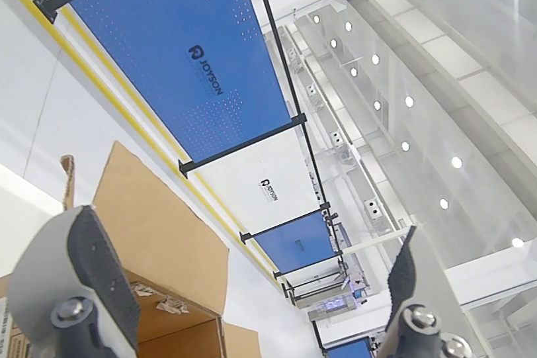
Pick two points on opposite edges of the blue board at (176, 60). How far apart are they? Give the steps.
Actual size ≈ 91.0 cm
Edges: (133, 83), (256, 20)
Apparent size = √((256 - 133)² + (83 - 20)²) = 138 px
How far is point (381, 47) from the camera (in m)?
7.672
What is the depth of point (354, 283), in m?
6.127
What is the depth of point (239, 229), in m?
3.715
